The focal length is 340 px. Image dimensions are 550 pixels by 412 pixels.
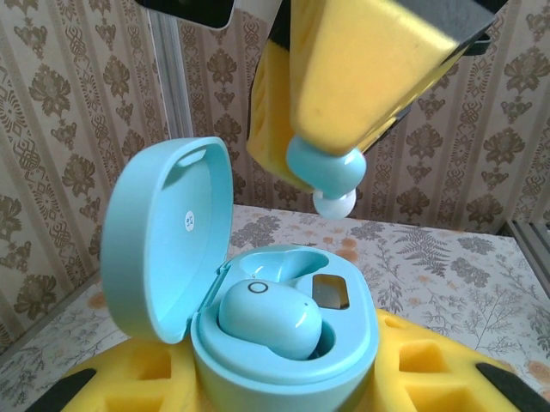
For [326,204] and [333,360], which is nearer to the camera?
[333,360]

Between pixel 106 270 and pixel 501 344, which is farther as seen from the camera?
pixel 501 344

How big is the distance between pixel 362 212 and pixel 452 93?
302 millimetres

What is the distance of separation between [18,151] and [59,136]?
0.225 feet

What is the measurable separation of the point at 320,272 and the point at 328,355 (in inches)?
1.25

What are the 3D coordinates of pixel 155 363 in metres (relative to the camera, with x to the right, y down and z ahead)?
(-0.028, 0.035, 0.075)

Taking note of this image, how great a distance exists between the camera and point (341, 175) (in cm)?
8.4

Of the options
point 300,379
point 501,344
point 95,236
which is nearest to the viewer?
point 300,379

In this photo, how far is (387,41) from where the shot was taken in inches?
2.97

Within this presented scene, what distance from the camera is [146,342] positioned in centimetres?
7.7

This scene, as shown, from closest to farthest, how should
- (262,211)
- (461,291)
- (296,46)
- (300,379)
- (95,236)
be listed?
(300,379) < (296,46) < (461,291) < (95,236) < (262,211)

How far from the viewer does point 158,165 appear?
7.0 cm

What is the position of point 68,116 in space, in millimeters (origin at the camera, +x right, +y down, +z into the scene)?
(-328, -141, 519)

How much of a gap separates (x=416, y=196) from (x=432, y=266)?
0.644ft

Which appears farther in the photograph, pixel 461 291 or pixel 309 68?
pixel 461 291

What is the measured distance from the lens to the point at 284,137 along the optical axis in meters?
0.097

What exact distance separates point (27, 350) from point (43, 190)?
0.729ft

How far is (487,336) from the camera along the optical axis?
1.442 feet

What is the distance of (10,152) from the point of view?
1.455 ft

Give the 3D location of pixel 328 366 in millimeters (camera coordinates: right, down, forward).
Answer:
(10, 31, 65)

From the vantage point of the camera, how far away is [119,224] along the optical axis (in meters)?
0.064

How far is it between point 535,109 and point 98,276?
819 millimetres

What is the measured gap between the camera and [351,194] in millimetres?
94
